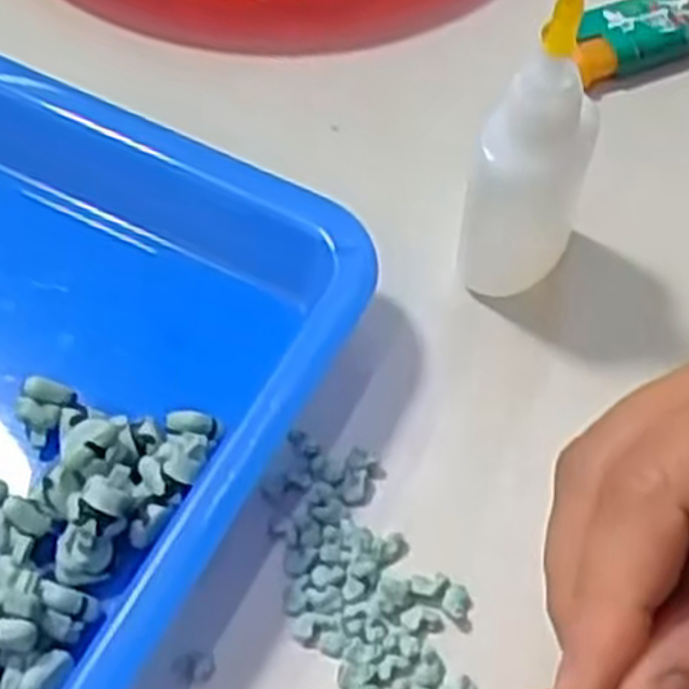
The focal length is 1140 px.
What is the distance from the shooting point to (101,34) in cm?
32.4

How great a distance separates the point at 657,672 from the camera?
18.7cm

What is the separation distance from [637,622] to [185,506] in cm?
9.7

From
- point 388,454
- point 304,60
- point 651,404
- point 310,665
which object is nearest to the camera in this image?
point 651,404

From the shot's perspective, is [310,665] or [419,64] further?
[419,64]

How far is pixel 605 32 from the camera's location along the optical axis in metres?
0.31

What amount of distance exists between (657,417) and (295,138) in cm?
14.8

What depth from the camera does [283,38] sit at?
31.6cm

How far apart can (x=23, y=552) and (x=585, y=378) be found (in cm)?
13.0

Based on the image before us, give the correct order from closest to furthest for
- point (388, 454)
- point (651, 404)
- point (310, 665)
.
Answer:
point (651, 404) → point (310, 665) → point (388, 454)

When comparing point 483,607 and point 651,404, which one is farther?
point 483,607

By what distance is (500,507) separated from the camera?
0.26m

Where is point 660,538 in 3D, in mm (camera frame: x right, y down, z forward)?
(51, 31, 183)

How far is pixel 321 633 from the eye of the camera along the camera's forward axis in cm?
23.8

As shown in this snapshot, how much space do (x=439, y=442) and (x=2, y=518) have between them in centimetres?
9.4

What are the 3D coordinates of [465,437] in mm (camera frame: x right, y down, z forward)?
(28, 21, 263)

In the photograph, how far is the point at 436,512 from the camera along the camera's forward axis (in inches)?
9.99

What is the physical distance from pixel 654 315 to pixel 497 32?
106 mm

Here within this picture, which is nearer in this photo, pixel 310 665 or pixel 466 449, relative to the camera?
pixel 310 665

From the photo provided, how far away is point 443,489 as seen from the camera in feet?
0.84

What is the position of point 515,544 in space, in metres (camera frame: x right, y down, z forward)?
(0.038, 0.044, 0.252)

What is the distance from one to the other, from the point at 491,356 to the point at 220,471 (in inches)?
2.83

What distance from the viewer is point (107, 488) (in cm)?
23.3
